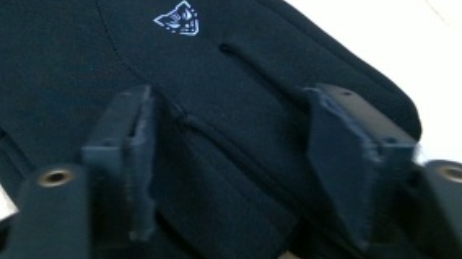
is the small white logo at <179, 20> over 30 millimetres wide
Answer yes or no.
no

what depth is the black fabric at <95, 8> at
(in mm) A rough figure will do. Tell me briefly.
Somewhere near 133 millimetres.

